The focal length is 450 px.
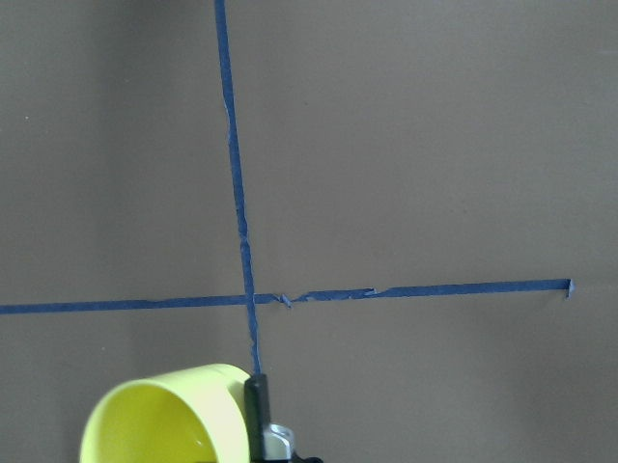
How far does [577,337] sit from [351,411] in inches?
8.94

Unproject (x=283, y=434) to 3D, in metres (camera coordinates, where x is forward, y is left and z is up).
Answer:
(0.237, 0.014, -0.109)

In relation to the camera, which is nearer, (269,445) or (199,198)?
(269,445)

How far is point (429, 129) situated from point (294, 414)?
31.3 cm

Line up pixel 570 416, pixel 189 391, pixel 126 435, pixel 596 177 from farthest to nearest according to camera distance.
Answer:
1. pixel 570 416
2. pixel 596 177
3. pixel 126 435
4. pixel 189 391

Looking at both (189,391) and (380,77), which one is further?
(380,77)

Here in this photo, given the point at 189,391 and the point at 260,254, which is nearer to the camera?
the point at 189,391

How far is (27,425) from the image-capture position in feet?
1.623

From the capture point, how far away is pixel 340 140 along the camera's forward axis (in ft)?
1.387

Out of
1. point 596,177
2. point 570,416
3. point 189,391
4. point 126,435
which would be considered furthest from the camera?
point 570,416

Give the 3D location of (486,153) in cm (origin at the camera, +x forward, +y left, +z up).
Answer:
(41.0, -16.1, 7.0)

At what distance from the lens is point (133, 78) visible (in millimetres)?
438

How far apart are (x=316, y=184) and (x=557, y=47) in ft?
0.807

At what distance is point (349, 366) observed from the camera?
1.463ft

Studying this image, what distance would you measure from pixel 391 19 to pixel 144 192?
289 millimetres

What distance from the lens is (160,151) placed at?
443 mm

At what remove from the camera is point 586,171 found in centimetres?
40.2

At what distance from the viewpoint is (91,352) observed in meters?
0.476

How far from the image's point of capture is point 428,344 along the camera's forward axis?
0.435 m

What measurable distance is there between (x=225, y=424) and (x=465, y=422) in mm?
307

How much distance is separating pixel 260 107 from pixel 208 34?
85 mm

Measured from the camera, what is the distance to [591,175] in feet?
1.317

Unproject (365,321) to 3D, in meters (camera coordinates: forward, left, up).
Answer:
(0.439, -0.054, -0.090)
